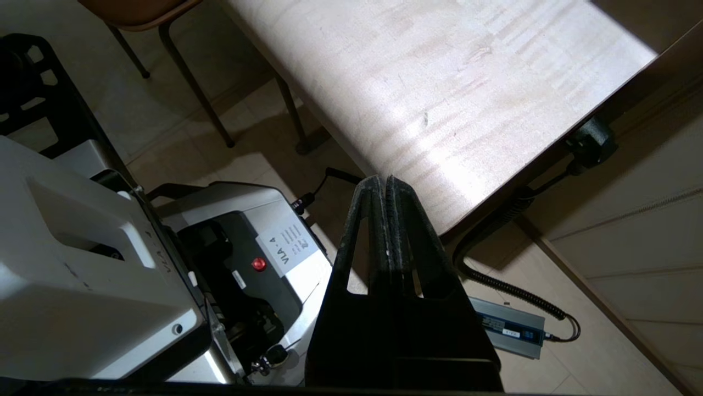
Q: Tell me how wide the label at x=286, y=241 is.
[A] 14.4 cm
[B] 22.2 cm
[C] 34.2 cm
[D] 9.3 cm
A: D
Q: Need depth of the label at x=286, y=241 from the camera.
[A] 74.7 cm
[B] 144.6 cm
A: A
